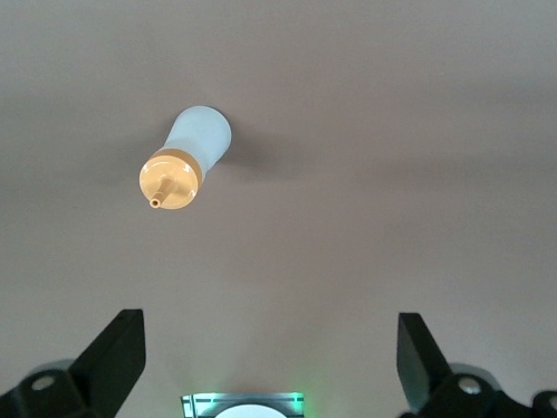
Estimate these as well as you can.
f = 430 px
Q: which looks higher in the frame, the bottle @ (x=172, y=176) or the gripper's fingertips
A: the bottle @ (x=172, y=176)
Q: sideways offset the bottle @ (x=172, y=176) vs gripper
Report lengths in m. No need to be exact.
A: 0.10m to the left
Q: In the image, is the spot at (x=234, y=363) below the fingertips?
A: yes
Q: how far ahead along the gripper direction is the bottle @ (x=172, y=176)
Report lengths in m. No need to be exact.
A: around 0.23m
